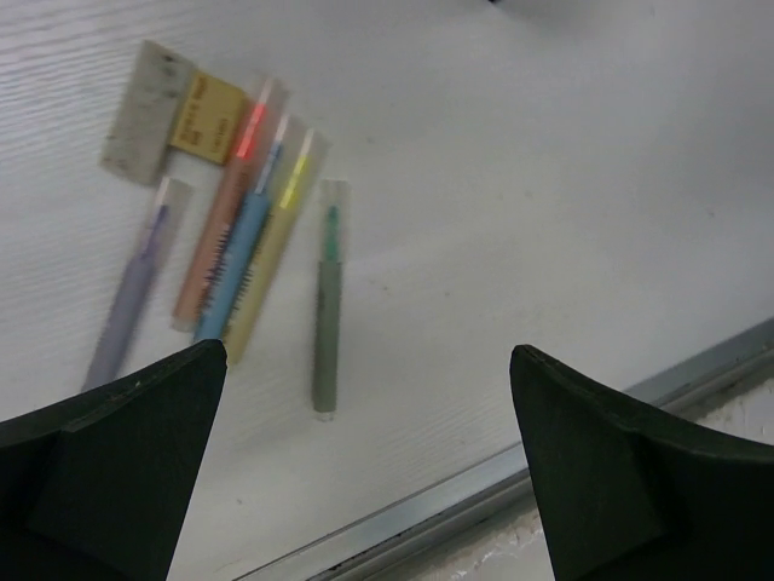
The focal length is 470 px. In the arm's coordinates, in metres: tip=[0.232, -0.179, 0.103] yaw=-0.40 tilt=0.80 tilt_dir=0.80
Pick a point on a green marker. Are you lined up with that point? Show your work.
Green marker: pixel (324, 309)
Where the gripper would land if lowered straight down: (309, 307)
Error right in the image ≈ 0.007 m
Error up in the image ≈ -0.001 m
Image right, in the arm's axes = (cos(yaw), sin(yaw)) = (cos(-0.40), sin(-0.40)) = (0.921, -0.389)
Image up, in the arm's axes = (-sin(yaw), cos(yaw)) = (0.389, 0.921)
Move = error right * image right + error up * image up = 0.007 * (0.921, -0.389) + (-0.001) * (0.389, 0.921) = (0.006, -0.004) m
Target = tip + move = (0.232, -0.179) + (0.006, -0.004) = (0.238, -0.183) m
Length of the move = sqrt(0.006^2 + (-0.004)^2) = 0.007 m
Lined up (within 0.02 m)? 0.007 < 0.02, so yes
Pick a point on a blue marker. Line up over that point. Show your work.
Blue marker: pixel (243, 259)
Where the gripper would land if lowered straight down: (309, 307)
Error right in the image ≈ -0.030 m
Error up in the image ≈ 0.025 m
Image right, in the arm's axes = (cos(yaw), sin(yaw)) = (cos(-0.40), sin(-0.40)) = (0.921, -0.389)
Image up, in the arm's axes = (-sin(yaw), cos(yaw)) = (0.389, 0.921)
Move = error right * image right + error up * image up = -0.030 * (0.921, -0.389) + 0.025 * (0.389, 0.921) = (-0.018, 0.035) m
Target = tip + move = (0.232, -0.179) + (-0.018, 0.035) = (0.214, -0.144) m
Length of the move = sqrt((-0.018)^2 + 0.035^2) = 0.039 m
Lined up to begin with (within 0.02 m)? 0.039 >= 0.02, so no
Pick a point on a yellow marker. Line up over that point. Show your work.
Yellow marker: pixel (276, 248)
Where the gripper would land if lowered straight down: (309, 307)
Error right in the image ≈ -0.016 m
Error up in the image ≈ 0.029 m
Image right, in the arm's axes = (cos(yaw), sin(yaw)) = (cos(-0.40), sin(-0.40)) = (0.921, -0.389)
Image up, in the arm's axes = (-sin(yaw), cos(yaw)) = (0.389, 0.921)
Move = error right * image right + error up * image up = -0.016 * (0.921, -0.389) + 0.029 * (0.389, 0.921) = (-0.003, 0.033) m
Target = tip + move = (0.232, -0.179) + (-0.003, 0.033) = (0.229, -0.146) m
Length of the move = sqrt((-0.003)^2 + 0.033^2) = 0.033 m
Lined up to begin with (within 0.02 m)? 0.033 >= 0.02, so no
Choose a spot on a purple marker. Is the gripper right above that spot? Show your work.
Purple marker: pixel (134, 292)
Where the gripper would land if lowered straight down: (309, 307)
Error right in the image ≈ -0.075 m
Error up in the image ≈ 0.012 m
Image right, in the arm's axes = (cos(yaw), sin(yaw)) = (cos(-0.40), sin(-0.40)) = (0.921, -0.389)
Image up, in the arm's axes = (-sin(yaw), cos(yaw)) = (0.389, 0.921)
Move = error right * image right + error up * image up = -0.075 * (0.921, -0.389) + 0.012 * (0.389, 0.921) = (-0.064, 0.040) m
Target = tip + move = (0.232, -0.179) + (-0.064, 0.040) = (0.168, -0.139) m
Length of the move = sqrt((-0.064)^2 + 0.040^2) = 0.075 m
Lined up (within 0.02 m)? 0.075 >= 0.02, so no
